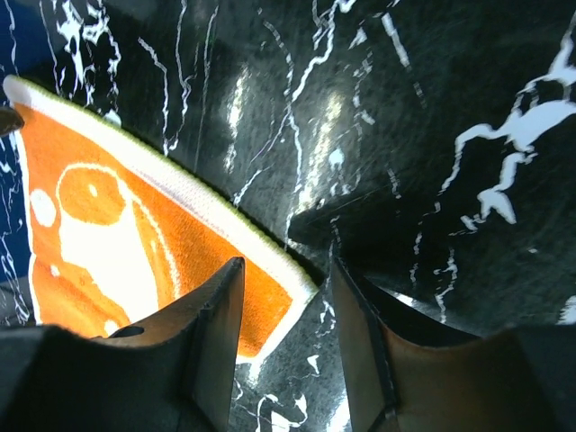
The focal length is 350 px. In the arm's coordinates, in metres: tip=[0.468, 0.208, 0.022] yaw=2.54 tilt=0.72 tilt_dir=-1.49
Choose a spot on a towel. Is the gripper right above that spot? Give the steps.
Towel: at (129, 231)
Where the gripper would land: (301, 254)
Gap right in the picture ≈ -0.113 m
Gap up in the picture ≈ -0.007 m, after correcting for the viewing angle (in raw pixels, the point is above the landing spot)
Picture right, in the arm's axes = (cos(yaw), sin(yaw)) = (cos(2.54), sin(2.54)) = (-0.824, 0.566)
Picture up, in the arm's axes = (-sin(yaw), cos(yaw)) = (-0.566, -0.824)
Move = gap right × picture right + gap up × picture up = -0.113 × (-0.824, 0.566) + (-0.007) × (-0.566, -0.824) = (0.097, -0.058) m
New position = tip + move = (0.468, 0.208) + (0.097, -0.058) = (0.565, 0.150) m
Distance to move = √(0.097² + (-0.058)²) = 0.113 m
Lined up (within 0.02 m)? 0.113 ≥ 0.02, so no
